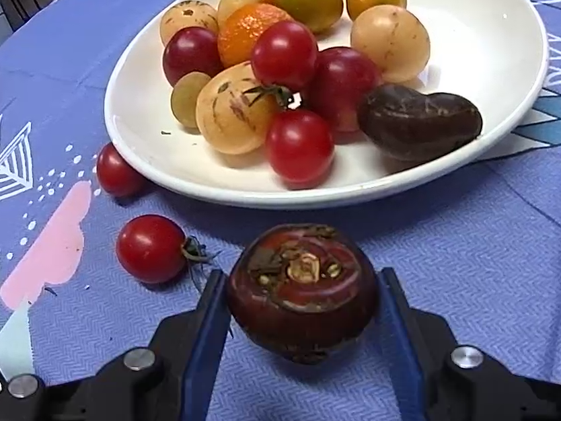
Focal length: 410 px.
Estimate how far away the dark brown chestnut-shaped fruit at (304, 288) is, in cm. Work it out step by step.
Real size ≈ 3.9 cm
Endpoints: (247, 334), (358, 247)
Size in pixels = √((358 − 247)² + (334 − 247)²) = 141 px
Distance from the camera = focal length × real size / size in pixels = 410 × 3.9 / 141 = 11.3 cm
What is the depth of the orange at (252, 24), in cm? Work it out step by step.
Real size ≈ 3.9 cm
Endpoints: (220, 56), (272, 5)
Size in pixels = √((272 − 220)² + (56 − 5)²) = 73 px
Distance from the camera = focal length × real size / size in pixels = 410 × 3.9 / 73 = 21.9 cm
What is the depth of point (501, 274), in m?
0.141
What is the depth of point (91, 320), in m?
0.166
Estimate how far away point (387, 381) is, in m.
0.127
